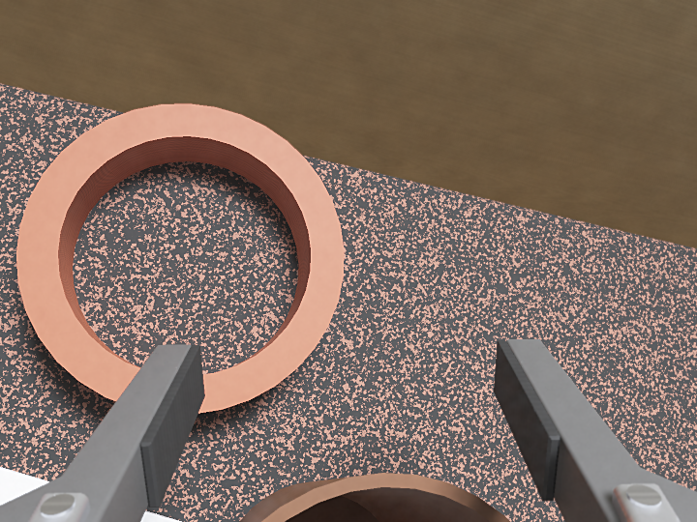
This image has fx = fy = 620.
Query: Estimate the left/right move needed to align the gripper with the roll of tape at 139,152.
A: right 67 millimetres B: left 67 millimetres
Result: B
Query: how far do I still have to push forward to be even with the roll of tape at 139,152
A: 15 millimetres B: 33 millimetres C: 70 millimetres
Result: C
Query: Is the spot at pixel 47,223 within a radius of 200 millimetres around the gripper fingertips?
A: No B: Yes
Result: B
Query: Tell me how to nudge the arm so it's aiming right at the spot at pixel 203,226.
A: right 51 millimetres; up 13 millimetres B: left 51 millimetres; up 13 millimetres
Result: B
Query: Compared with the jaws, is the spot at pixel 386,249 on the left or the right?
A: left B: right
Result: B
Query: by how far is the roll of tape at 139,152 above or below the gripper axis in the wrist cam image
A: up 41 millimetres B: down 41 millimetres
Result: A
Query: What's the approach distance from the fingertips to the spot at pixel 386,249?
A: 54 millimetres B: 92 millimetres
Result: B
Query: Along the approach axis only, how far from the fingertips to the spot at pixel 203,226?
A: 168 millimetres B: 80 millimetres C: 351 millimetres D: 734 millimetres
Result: B
